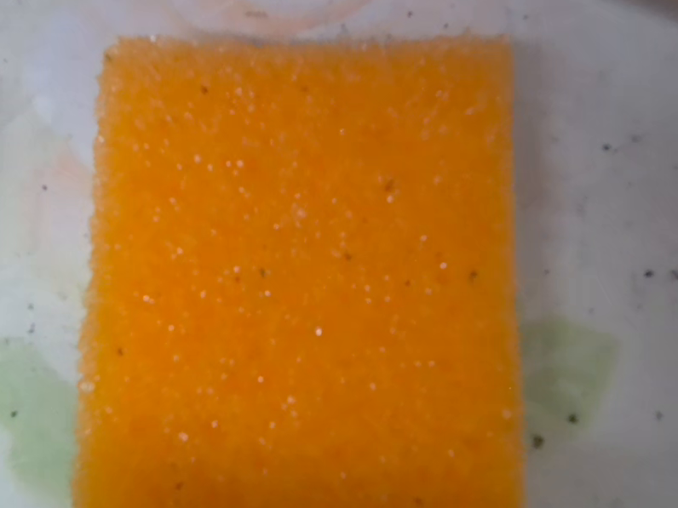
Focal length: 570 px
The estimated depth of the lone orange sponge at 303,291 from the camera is 87 mm.
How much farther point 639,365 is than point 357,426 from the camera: 25 mm.
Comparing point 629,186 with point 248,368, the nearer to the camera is point 248,368.
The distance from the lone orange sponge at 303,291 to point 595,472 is 63 mm.
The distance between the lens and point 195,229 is 89 mm.
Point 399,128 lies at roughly 93 mm from the camera.
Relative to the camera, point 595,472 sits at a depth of 104 mm.
